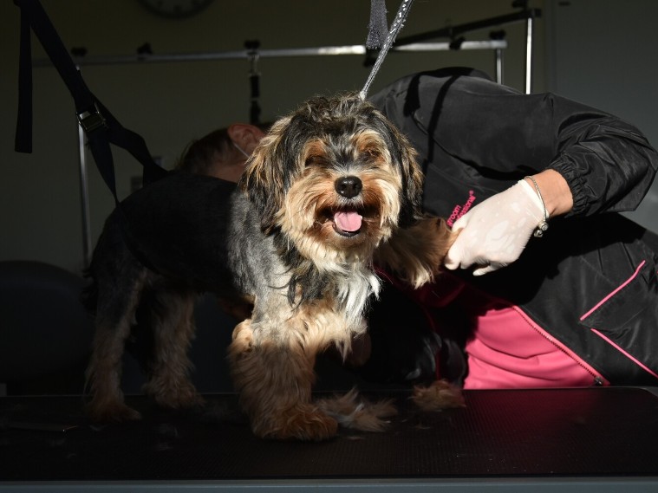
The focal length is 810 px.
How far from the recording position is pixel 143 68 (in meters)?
5.78

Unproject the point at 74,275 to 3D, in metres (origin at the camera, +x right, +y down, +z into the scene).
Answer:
(-1.10, 0.12, 3.49)

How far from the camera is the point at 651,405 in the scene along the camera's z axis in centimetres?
210

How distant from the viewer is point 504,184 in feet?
7.71

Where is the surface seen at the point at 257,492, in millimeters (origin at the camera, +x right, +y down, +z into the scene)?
(-129, 446, 1471)

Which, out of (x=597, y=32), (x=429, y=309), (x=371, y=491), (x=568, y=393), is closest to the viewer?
(x=371, y=491)

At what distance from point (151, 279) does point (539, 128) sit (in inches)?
44.8

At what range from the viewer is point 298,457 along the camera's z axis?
171 centimetres

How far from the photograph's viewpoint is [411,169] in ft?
6.55

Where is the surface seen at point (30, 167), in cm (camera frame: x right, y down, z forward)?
(-213, -56, 578)

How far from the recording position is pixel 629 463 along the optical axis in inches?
61.9

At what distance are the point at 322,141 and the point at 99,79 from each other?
14.3ft

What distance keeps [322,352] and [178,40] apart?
4.17 meters

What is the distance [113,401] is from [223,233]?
56cm

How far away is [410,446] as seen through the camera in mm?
1771

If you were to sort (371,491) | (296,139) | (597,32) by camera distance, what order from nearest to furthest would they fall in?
(371,491) → (296,139) → (597,32)

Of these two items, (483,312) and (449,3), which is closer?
(483,312)

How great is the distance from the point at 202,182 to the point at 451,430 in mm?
927

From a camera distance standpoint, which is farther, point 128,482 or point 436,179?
point 436,179

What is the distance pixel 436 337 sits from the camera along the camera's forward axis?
2.83 meters

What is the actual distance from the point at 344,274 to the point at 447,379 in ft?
3.43

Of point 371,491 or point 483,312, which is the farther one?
point 483,312

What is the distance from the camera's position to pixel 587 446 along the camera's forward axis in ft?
5.63
